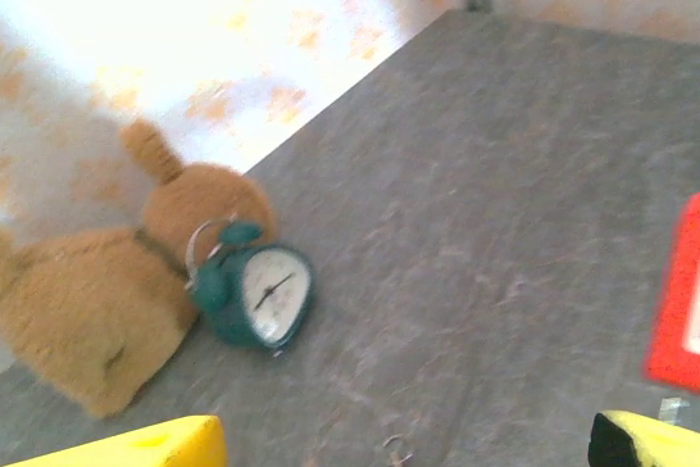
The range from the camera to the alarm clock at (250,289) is 39.4 centimeters.
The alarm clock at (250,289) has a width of 10.5 centimeters.
